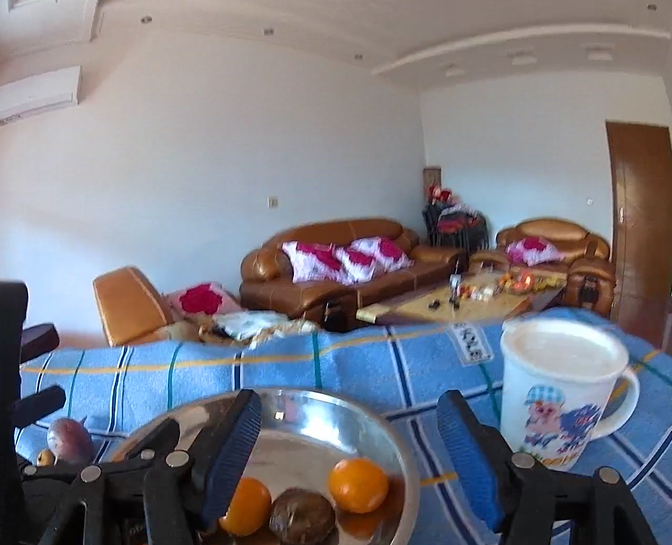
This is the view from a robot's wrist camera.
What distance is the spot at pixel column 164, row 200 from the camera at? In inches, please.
~87.9 inches
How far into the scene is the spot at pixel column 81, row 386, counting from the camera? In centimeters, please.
~27.7 centimeters
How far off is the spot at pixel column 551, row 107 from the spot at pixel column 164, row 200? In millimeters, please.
~4307 millimeters
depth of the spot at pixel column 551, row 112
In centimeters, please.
~296.4 centimeters
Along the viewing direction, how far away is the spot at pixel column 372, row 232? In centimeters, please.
~331.7 centimeters
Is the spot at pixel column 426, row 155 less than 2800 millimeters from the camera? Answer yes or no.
no
